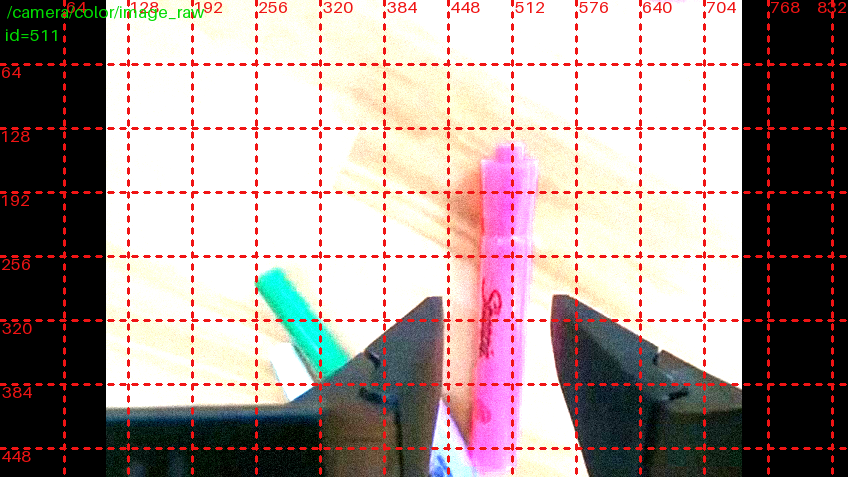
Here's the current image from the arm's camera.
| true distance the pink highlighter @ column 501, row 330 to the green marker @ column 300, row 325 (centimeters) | 7.0 |
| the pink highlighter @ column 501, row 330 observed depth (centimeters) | 14.7 |
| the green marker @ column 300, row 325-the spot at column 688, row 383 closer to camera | spot at column 688, row 383 |
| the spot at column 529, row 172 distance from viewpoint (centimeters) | 13.6 |
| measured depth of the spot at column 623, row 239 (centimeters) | 15.5 |
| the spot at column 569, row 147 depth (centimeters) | 14.7 |
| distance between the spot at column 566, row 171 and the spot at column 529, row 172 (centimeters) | 2.1 |
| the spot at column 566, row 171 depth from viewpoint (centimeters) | 14.9 |
